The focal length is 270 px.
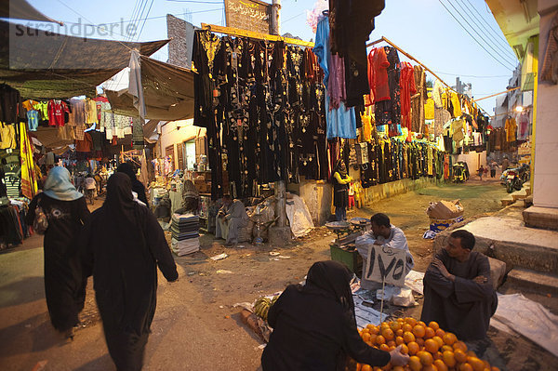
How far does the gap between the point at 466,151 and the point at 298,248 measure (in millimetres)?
19816

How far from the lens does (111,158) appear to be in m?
20.5

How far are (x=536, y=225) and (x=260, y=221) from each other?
526cm

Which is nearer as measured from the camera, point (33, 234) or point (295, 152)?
point (295, 152)

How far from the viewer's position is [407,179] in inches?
607

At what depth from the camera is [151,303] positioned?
2316mm

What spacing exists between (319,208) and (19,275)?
6976 mm

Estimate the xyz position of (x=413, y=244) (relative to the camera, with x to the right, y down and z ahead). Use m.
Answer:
(3.11, 1.35, 6.35)

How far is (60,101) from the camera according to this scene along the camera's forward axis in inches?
358

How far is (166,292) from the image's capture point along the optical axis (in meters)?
4.36

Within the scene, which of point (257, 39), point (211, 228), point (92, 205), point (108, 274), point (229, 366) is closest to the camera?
point (108, 274)

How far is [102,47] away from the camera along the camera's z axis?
15.5ft

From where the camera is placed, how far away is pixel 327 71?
4730 millimetres

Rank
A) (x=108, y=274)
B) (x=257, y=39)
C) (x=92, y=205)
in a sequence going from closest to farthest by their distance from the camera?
1. (x=108, y=274)
2. (x=257, y=39)
3. (x=92, y=205)

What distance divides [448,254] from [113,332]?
3.11 m

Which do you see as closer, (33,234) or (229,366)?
(229,366)

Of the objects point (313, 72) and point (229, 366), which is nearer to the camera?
point (229, 366)

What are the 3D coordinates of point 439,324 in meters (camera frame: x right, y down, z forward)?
(1.60, 1.39, 2.73)

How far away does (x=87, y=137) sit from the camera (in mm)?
14531

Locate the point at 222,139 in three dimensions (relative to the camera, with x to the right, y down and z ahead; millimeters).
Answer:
(-1219, -987, 5949)

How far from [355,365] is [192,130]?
1271 cm

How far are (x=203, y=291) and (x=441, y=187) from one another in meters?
18.5

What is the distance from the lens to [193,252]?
6359 millimetres
